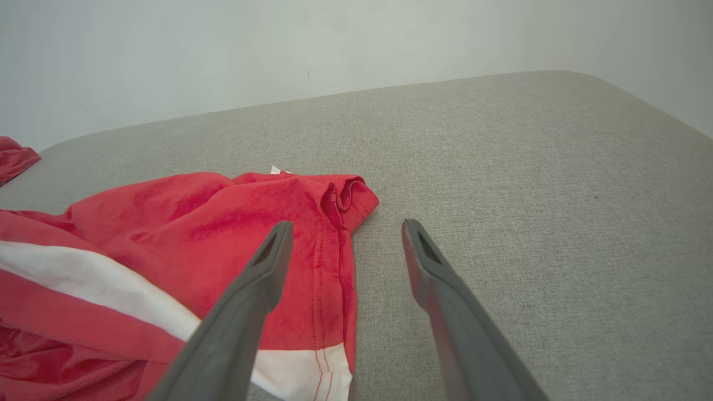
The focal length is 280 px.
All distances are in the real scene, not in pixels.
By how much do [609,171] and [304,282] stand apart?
0.260m

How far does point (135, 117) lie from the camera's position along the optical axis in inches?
25.96

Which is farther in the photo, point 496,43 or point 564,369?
point 496,43

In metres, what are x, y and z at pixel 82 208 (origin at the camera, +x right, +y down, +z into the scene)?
(-0.245, -0.012, 0.233)

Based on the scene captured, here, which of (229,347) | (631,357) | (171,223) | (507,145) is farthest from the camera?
(507,145)

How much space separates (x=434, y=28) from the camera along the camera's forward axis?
1.686ft

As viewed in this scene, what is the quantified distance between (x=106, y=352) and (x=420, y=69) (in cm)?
63.3

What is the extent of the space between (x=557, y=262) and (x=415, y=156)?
14.5 cm

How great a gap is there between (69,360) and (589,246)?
0.341 meters

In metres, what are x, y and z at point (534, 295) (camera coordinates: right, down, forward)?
(0.108, 0.045, 0.164)

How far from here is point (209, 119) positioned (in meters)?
0.418

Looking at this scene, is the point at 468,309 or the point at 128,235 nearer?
the point at 468,309

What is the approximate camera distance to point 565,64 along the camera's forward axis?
1.756 ft

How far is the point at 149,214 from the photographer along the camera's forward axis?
230 mm

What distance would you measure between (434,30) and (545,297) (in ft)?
1.797

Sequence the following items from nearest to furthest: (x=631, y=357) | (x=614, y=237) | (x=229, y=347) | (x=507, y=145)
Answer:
(x=229, y=347) → (x=631, y=357) → (x=614, y=237) → (x=507, y=145)

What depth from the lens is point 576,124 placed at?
27.3cm

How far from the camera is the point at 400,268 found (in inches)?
7.37

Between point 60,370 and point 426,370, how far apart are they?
0.726 ft

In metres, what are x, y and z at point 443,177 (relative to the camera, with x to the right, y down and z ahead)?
(0.075, -0.038, 0.235)

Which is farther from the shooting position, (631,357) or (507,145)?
(507,145)

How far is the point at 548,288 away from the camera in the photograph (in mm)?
165

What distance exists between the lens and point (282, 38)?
540 millimetres
